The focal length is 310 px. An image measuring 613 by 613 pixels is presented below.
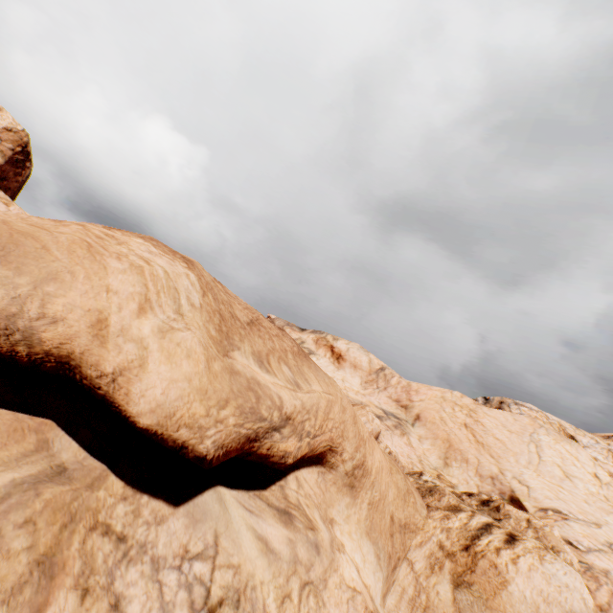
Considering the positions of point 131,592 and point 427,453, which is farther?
point 427,453

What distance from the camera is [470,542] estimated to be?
8.87m

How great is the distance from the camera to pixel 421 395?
2742 centimetres

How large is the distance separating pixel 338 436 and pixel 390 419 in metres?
18.3

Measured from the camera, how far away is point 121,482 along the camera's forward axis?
14.9ft

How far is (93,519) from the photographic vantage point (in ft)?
12.8

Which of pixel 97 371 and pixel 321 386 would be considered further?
pixel 321 386

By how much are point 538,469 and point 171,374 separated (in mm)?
24303

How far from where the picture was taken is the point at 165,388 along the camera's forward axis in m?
4.29

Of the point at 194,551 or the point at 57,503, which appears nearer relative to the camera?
the point at 57,503

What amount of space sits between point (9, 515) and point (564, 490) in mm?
24785

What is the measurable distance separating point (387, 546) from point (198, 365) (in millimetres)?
7467

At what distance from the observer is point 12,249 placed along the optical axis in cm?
372

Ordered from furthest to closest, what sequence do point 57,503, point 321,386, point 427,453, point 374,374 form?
point 374,374 → point 427,453 → point 321,386 → point 57,503

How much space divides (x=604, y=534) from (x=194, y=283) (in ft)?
73.5

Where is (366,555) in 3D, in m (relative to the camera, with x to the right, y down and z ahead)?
(1.42, 5.91, 7.29)

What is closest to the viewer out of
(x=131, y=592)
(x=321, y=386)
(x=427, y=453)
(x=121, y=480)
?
(x=131, y=592)

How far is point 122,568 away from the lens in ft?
13.2

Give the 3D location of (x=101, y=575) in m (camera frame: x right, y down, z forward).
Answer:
(-2.51, 3.28, 3.74)

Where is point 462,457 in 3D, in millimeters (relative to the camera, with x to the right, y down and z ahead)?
(10442, 10121, 20562)

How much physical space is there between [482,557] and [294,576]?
6.27 m

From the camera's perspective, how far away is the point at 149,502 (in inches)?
184

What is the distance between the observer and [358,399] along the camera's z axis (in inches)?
995
